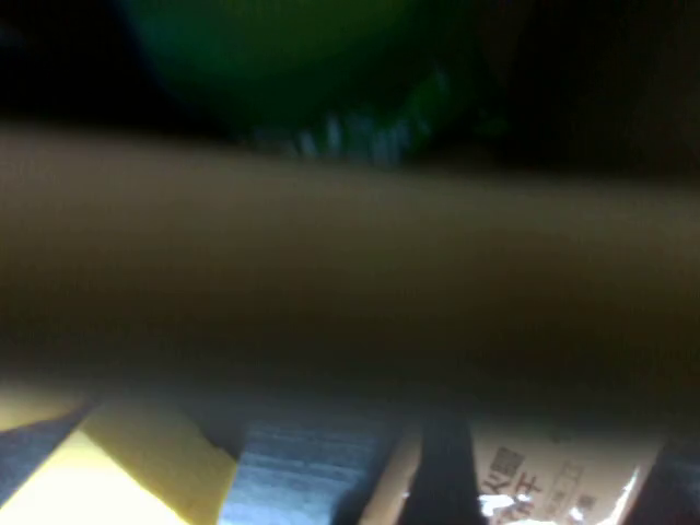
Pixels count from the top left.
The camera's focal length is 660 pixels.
[request] How much distance separates the camera from the point at (x=35, y=487)?
(1) 3.5 inches
(2) 5.6 inches
[reply] (2) 5.6 inches
[request] Distance between the point at (x=77, y=480) and the point at (x=260, y=483) please
(1) 5.4 inches
(2) 1.9 inches
(3) 2.7 inches
(4) 3.8 inches
[reply] (2) 1.9 inches
[request] what is distance of the point at (x=50, y=494) to the camera
(1) 2.1 inches
(2) 3.5 inches
(3) 5.7 inches
(4) 1.3 inches
[reply] (3) 5.7 inches
[request] how far the point at (x=35, y=487) from the point at (x=47, y=469)
I need it in inches.
[reply] 0.2 inches
